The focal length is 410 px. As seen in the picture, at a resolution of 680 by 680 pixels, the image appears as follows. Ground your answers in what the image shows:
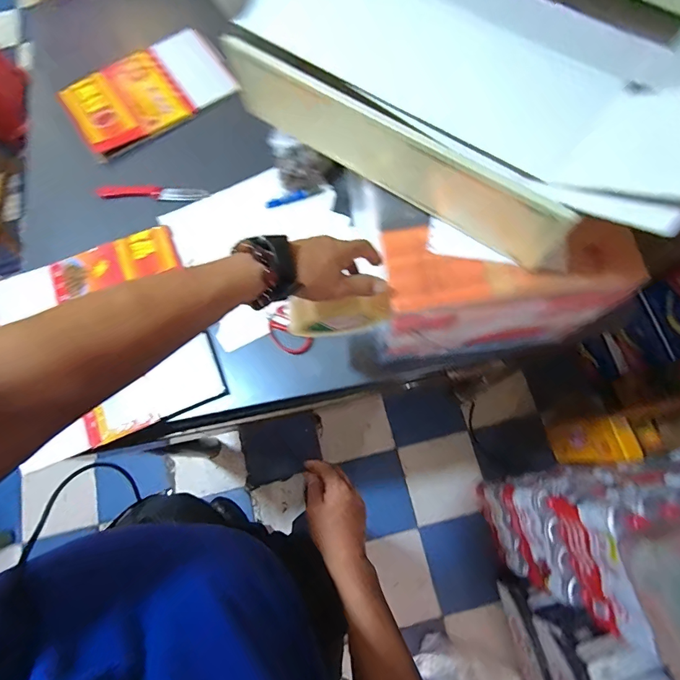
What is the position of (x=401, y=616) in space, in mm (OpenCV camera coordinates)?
(175, 791, 1160)

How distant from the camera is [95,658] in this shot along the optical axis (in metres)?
0.223

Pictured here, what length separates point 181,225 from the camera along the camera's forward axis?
28.94 inches

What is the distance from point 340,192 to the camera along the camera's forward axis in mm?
727

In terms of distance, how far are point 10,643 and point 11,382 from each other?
0.142 m

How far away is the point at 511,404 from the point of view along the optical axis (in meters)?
1.367

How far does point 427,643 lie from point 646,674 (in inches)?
23.34

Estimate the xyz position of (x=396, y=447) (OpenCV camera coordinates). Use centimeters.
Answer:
(18.7, 35.8, 134.9)

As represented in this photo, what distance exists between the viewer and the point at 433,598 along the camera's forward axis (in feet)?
3.796

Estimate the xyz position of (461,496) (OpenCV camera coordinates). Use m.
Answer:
(0.382, 0.491, 1.272)

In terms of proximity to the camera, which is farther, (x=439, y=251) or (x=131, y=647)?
(x=439, y=251)

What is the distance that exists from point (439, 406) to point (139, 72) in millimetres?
1177

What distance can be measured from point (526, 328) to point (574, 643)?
2.358 ft

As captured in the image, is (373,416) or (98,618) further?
(373,416)

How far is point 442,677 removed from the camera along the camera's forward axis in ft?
3.654

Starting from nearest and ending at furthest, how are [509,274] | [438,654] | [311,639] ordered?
[311,639]
[509,274]
[438,654]

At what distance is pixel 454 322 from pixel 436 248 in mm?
91

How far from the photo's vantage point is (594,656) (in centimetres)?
73.8

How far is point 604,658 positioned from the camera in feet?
2.376

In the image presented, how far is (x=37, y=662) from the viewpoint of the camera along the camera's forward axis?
8.37 inches

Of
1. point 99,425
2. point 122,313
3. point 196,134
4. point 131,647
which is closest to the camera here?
point 131,647

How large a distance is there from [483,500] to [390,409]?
0.397m

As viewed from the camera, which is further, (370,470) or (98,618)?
(370,470)
